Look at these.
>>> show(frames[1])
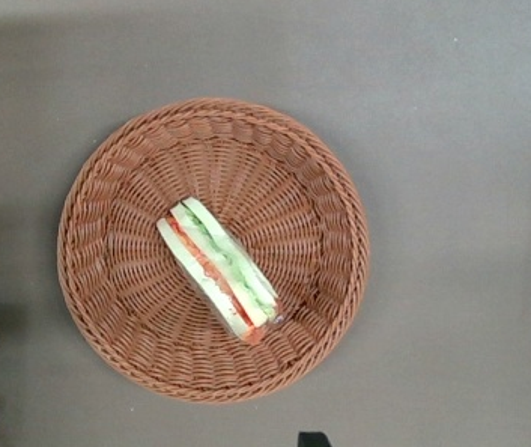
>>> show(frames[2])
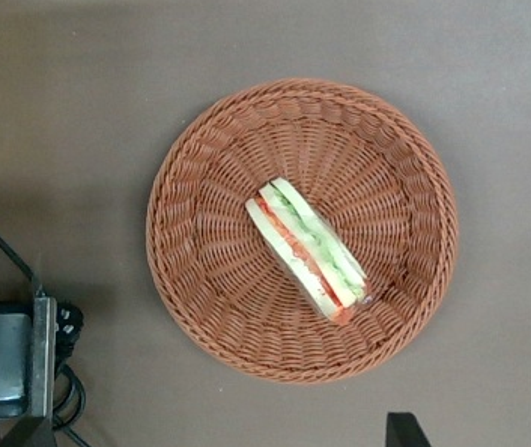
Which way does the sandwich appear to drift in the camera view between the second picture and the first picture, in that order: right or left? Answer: Left.
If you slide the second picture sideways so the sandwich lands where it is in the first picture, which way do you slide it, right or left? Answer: Left.
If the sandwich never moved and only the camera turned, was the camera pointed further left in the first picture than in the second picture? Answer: No.
